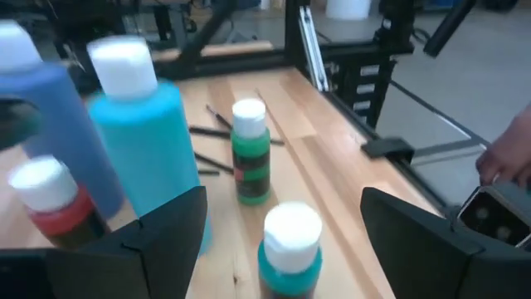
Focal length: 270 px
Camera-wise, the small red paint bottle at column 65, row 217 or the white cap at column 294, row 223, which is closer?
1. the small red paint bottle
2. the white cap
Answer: 2
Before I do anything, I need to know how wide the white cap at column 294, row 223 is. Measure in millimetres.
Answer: 25 millimeters
